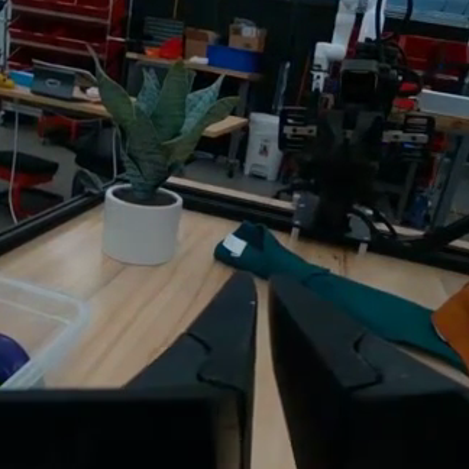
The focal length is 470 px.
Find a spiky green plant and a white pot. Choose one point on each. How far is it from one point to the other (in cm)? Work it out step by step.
Spiky green plant: pixel (161, 120), depth: about 55.0 cm
White pot: pixel (141, 226), depth: about 56.1 cm
Gap across the image: about 12.7 cm
Depth gap = 56.1 - 55.0 = 1.1 cm
Distance = sqrt(gap across the image^2 + depth gap^2) = sqrt(12.7^2 + 1.1^2) = 12.7 cm
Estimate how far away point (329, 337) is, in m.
0.07
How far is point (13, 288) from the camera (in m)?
0.35
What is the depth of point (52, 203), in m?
3.13
